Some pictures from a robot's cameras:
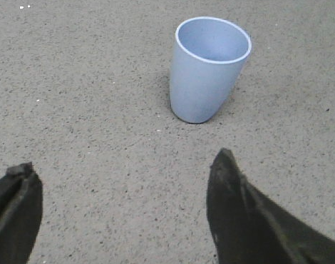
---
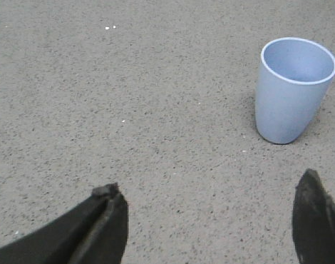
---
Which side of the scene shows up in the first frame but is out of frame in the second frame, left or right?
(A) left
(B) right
(B)
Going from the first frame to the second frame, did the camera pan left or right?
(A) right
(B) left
(B)
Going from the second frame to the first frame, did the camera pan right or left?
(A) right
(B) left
(A)
